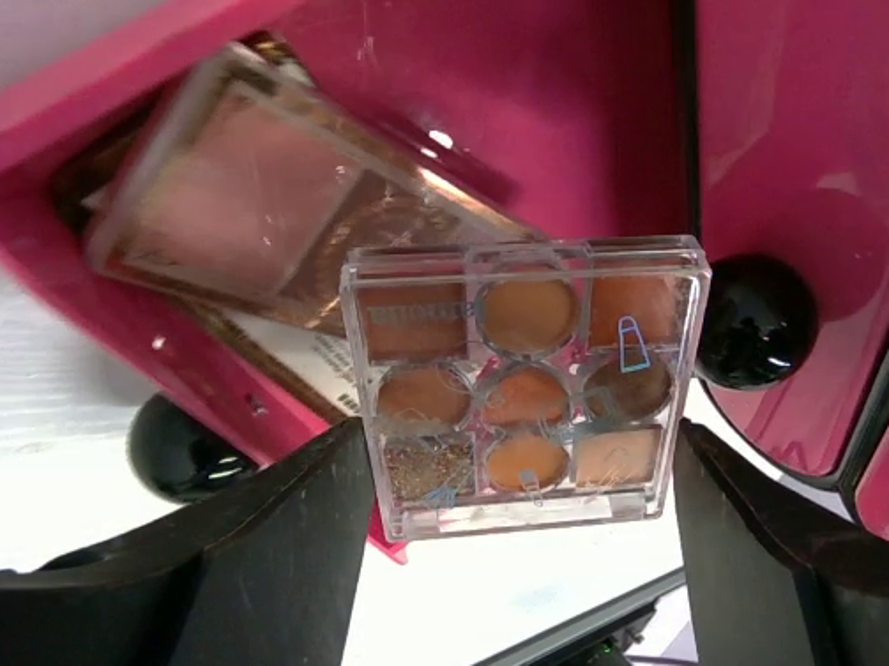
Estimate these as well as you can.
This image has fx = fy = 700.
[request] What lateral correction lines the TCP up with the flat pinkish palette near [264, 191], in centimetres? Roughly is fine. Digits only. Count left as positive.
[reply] +5
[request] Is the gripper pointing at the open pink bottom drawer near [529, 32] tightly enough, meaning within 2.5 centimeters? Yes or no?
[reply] no
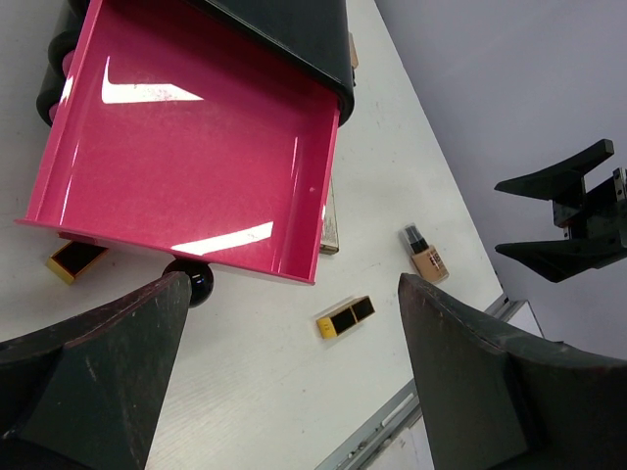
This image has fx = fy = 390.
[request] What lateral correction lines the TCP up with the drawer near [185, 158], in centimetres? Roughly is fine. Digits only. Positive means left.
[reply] +7
